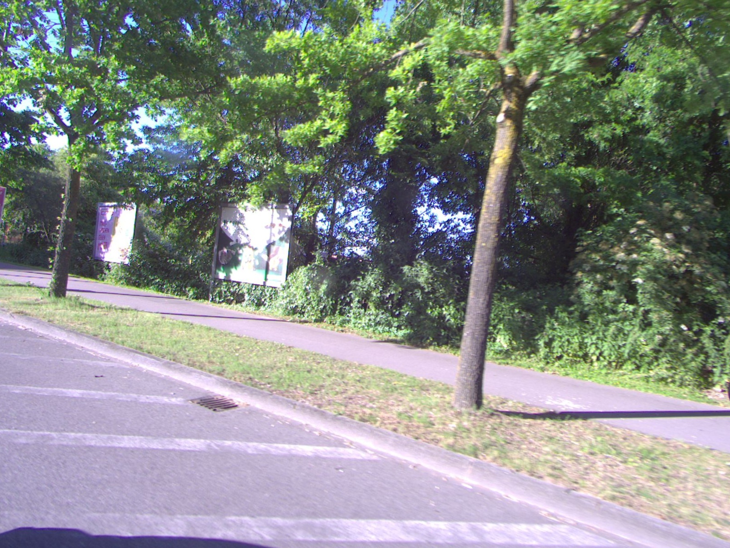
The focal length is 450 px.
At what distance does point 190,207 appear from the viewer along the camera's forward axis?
1890 centimetres

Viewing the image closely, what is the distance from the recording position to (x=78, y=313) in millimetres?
9616

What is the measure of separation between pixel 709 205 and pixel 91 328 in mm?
12093

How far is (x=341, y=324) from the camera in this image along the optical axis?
12.6m

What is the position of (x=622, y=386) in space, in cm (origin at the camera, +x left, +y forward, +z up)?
(-482, 830, -203)

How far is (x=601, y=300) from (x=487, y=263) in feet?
18.4

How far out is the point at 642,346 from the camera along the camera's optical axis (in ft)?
28.8

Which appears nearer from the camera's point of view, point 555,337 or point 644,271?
point 644,271

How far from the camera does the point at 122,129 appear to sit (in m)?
7.92

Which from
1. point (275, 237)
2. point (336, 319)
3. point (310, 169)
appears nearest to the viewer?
point (310, 169)

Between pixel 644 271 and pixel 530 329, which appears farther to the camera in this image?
pixel 530 329

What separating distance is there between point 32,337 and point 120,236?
16594mm

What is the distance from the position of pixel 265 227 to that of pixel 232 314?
462 cm

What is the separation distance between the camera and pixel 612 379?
8.64m

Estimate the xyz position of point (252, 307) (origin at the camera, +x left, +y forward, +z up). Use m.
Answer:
(4.16, 16.71, -1.18)

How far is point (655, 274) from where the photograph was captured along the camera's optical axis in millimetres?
8609

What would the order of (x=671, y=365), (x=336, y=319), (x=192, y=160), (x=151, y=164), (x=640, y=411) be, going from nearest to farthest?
(x=640, y=411), (x=671, y=365), (x=336, y=319), (x=151, y=164), (x=192, y=160)

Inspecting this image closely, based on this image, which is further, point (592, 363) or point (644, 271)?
point (592, 363)

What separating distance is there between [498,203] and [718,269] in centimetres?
661

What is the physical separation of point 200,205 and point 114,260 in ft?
26.1

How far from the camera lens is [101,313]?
1020cm

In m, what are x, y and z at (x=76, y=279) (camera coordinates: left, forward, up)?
(11.69, 18.47, -0.20)

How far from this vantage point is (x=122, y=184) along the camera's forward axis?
17.0 metres
